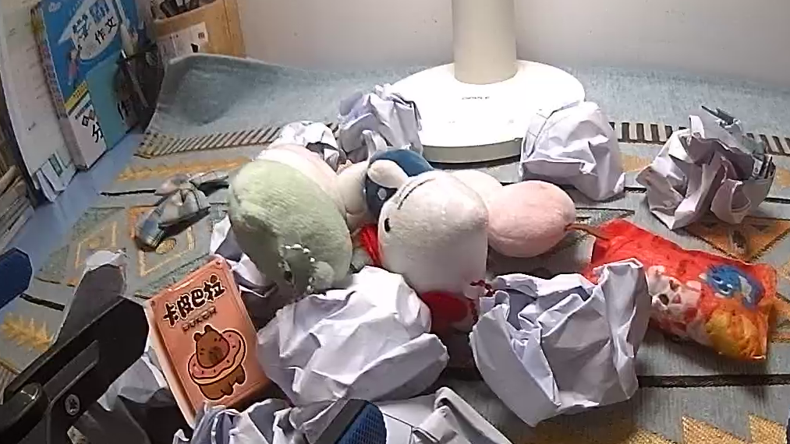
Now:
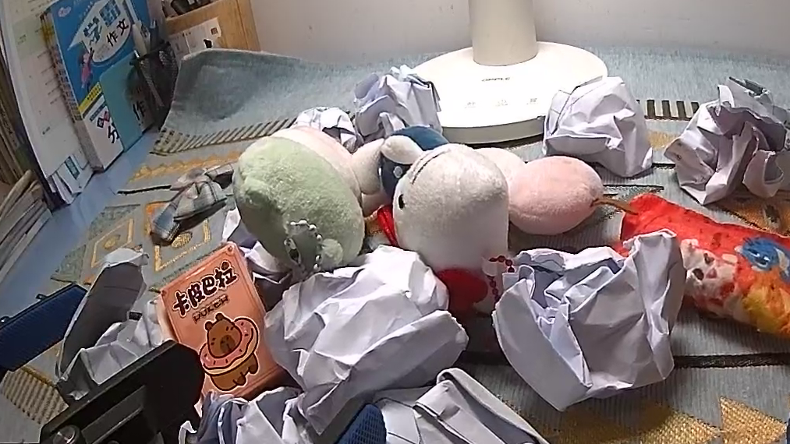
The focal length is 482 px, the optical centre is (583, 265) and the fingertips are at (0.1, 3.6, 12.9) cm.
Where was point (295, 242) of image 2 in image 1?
[289, 264]
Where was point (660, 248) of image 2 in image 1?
[627, 277]
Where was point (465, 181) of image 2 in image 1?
[449, 210]
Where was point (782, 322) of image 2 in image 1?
[742, 346]
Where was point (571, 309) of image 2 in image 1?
[543, 333]
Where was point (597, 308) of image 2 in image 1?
[567, 333]
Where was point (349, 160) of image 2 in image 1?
[335, 180]
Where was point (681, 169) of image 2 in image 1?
[652, 194]
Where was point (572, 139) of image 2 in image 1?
[548, 163]
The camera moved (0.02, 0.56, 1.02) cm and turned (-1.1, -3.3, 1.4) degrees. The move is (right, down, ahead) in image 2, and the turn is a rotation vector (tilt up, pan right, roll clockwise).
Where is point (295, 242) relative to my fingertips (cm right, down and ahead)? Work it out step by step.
Same point in image 1: (289, 264)
Lens distortion: too large to triangulate
Depth ≈ 11.4 cm
Right of the camera ≈ -7.8 cm
Down from the camera ≈ -0.6 cm
From the fingertips = (right, down, depth) − fingertips = (-7.8, -0.6, 11.4) − (0.1, 3.6, 12.9) = (-7.9, -4.2, -1.5) cm
Would the fingertips close on that exact spot? no
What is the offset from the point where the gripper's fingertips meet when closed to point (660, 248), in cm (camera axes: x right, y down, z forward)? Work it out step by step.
Same point in image 1: (627, 277)
Lens distortion: small
With the camera's turn undone = (627, 277) rotated by (1.1, 3.3, -1.4) degrees = (655, 266)
Shift in y = 266 − 248 = 18 px
Pixels from centre = 266 − 265 = 1 px
Depth = (focal length × move down − pixels from centre × move ahead) ÷ shift = (482 × 0.56 − 1 × 1.02) ÷ 18 = (269.92 − 1.02) ÷ 18 = 268.9 ÷ 18 = 14.9 cm
Right of the camera = (x − centre x) × depth ÷ focal length = (660 − 583) × 14.9 ÷ 482 = 2.4 cm
Down from the camera = (y − centre y) × depth ÷ focal length = (248 − 265) × 14.9 ÷ 482 = -0.5 cm
From the fingertips = (right, down, depth) − fingertips = (2.4, -0.5, 14.9) − (0.1, 3.6, 12.9) = (2.3, -4.1, 2.0) cm
Would the fingertips close on that exact spot? no
